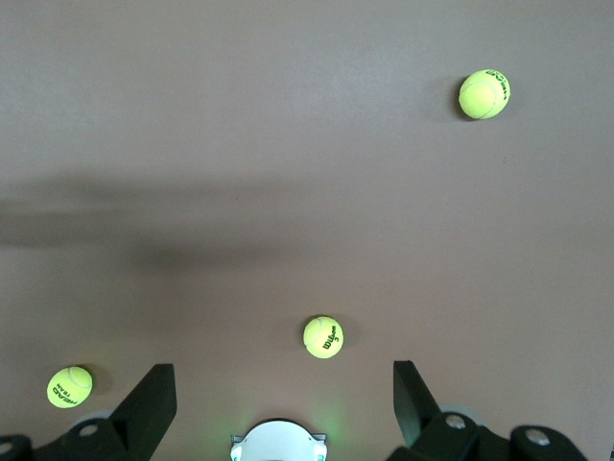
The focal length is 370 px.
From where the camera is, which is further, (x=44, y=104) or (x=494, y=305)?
(x=494, y=305)

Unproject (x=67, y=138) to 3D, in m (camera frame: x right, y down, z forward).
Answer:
(-0.378, -0.146, 0.575)

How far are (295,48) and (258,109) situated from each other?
0.341 feet

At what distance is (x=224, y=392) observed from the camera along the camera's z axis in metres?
0.71

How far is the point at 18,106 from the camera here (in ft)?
1.84

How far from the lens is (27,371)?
0.69 meters

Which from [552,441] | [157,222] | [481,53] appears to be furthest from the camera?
[157,222]

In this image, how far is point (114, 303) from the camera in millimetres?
653

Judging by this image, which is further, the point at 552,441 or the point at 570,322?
the point at 570,322

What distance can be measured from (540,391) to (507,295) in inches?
8.90

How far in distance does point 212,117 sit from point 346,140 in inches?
8.27

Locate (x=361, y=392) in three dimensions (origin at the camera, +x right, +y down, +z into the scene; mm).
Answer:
(100, 308, 710)

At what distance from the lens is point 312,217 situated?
613 millimetres

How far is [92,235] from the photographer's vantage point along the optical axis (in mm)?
619

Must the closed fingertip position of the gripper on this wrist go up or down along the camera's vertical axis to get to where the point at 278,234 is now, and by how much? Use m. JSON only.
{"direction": "up", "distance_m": 0.055}

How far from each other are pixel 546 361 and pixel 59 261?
0.90 m

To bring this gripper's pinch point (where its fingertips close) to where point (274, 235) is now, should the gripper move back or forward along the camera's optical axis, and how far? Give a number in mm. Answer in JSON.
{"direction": "forward", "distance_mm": 458}

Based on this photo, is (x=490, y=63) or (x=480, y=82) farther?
(x=490, y=63)

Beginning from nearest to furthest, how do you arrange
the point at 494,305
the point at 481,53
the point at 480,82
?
the point at 480,82 < the point at 481,53 < the point at 494,305

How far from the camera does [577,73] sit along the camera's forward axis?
1.816 ft

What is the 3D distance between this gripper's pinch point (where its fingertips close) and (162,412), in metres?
0.05

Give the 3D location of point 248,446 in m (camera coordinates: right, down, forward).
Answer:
(-0.115, 0.406, 0.700)

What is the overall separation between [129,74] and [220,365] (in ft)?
1.69

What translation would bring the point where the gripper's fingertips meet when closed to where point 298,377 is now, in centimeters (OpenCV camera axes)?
(-0.9, 21.6, 53.6)

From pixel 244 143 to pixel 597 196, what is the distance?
58.2 cm

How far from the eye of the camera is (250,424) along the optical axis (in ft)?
2.39

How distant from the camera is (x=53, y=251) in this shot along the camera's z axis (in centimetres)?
62.5
